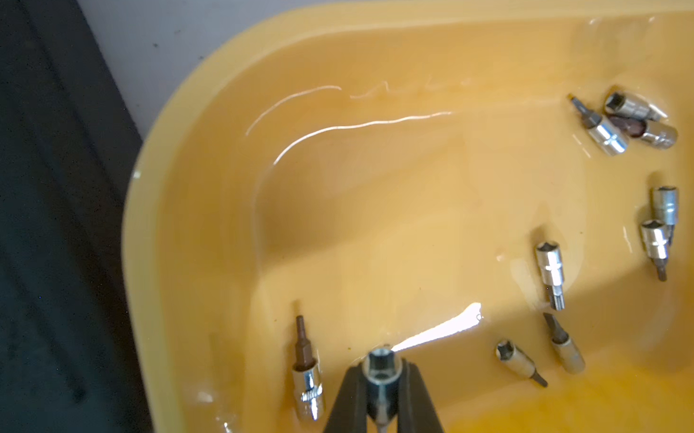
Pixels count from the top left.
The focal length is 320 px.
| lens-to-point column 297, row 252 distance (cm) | 12.8 |
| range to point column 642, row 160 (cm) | 14.9 |
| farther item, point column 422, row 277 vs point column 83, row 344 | point column 422, row 277 |
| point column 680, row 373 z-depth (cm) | 14.6 |
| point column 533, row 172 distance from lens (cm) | 14.0 |
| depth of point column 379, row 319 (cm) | 13.8 |
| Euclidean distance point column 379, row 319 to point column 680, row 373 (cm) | 15.7 |
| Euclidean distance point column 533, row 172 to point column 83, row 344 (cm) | 16.1 |
